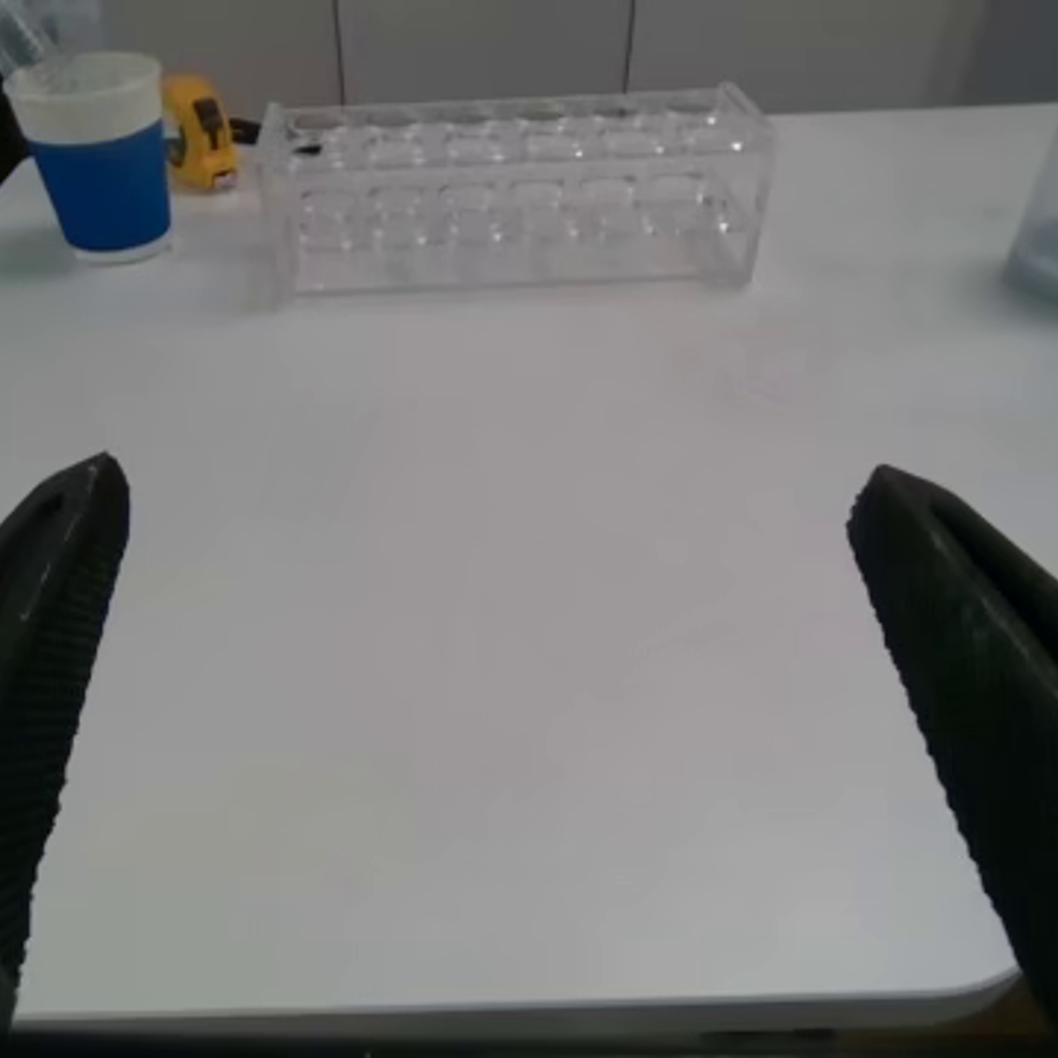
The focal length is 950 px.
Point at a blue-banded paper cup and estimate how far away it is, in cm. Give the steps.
Pixel: (86, 98)
Edges: (35, 162), (164, 154)
Span in pixels = √((164 - 35)² + (162 - 154)²) = 129 px
Physical span ≈ 6.4 cm
Distance from the camera = focal length × physical span / span in pixels = 950 × 6.4 / 129 = 47.1 cm
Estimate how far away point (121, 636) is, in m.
0.304
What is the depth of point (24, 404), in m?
0.412
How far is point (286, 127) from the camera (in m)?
0.464
